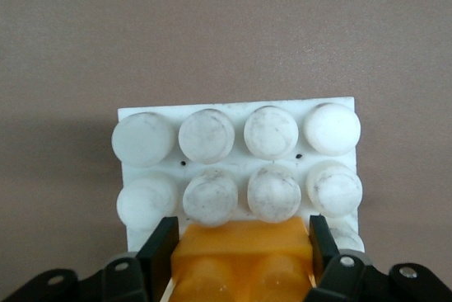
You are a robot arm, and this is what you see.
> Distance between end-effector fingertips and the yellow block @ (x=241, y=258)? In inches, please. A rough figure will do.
Approximately 1 inch
